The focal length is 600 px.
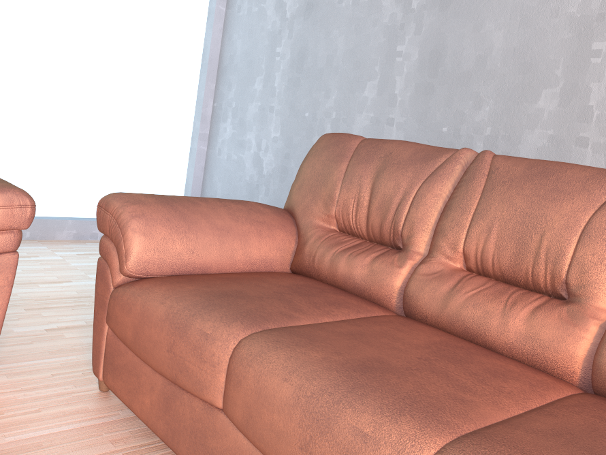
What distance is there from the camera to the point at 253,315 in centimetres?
155

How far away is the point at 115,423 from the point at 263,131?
8.71 feet

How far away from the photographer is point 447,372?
134 cm

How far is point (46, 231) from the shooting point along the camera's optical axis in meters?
3.96

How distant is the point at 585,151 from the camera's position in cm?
254

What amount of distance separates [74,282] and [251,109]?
5.81ft

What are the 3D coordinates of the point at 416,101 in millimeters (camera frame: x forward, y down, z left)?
(3182, -666, -597)

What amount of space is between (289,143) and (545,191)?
2.45 m

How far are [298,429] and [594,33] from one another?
7.08 ft

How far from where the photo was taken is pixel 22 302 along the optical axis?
2700 mm

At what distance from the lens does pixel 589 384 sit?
1.45 meters

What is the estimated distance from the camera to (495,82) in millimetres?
2845

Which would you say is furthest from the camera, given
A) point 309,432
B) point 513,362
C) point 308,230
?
point 308,230

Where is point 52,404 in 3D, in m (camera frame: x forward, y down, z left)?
(1.85, 0.54, 0.77)

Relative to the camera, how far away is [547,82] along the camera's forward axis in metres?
2.66

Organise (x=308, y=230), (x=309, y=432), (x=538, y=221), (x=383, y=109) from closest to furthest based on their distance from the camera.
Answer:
(x=309, y=432), (x=538, y=221), (x=308, y=230), (x=383, y=109)

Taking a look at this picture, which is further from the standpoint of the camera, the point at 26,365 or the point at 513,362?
the point at 26,365

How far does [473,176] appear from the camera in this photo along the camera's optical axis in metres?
1.82

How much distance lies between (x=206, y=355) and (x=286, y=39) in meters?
2.95

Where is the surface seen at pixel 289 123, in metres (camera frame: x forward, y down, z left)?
(3.93, -0.68, 0.09)

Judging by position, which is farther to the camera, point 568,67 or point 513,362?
point 568,67

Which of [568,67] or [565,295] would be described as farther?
[568,67]

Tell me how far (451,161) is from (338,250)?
0.47m
